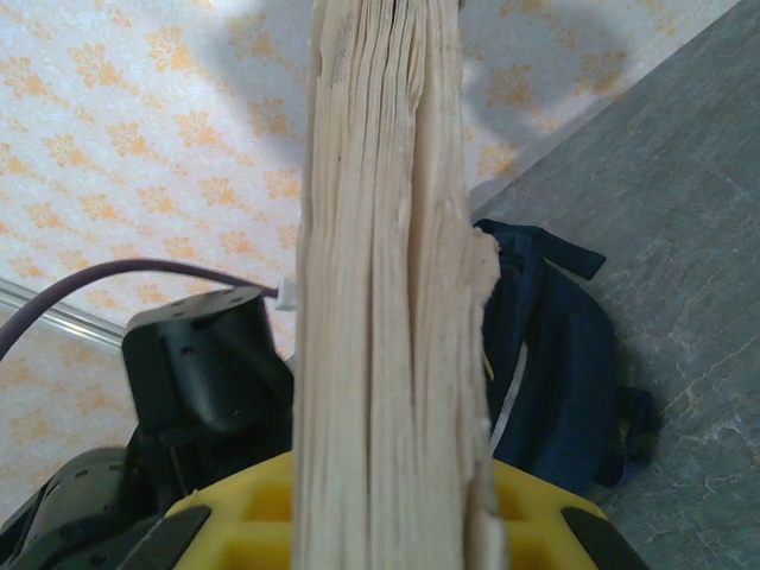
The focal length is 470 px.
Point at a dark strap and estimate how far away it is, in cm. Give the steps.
Position in the image: (629, 450)
Edges: (620, 482), (642, 389)
Span in pixels = √((642 − 620)² + (482 − 389)²) = 96 px
Actual span ≈ 6.6 cm
Depth = focal length × actual span ÷ span in pixels = 470 × 6.6 ÷ 96 = 32.3 cm
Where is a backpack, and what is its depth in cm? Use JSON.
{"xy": [574, 428], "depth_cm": 29.7}
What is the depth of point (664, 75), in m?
0.47
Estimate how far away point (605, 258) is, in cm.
42.0
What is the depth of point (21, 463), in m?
0.71
